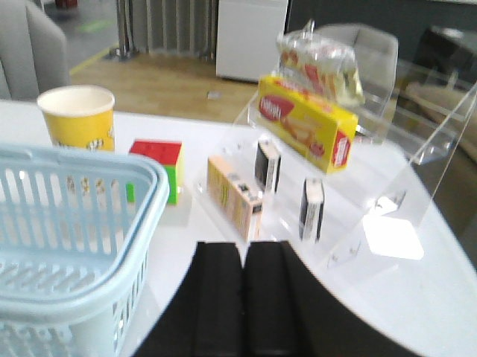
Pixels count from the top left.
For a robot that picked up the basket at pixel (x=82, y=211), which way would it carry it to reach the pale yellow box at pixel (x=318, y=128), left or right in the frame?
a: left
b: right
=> b: right
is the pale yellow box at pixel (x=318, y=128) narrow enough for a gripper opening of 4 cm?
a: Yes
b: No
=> b: No
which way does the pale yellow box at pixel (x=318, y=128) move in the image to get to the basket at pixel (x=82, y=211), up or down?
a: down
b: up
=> a: down
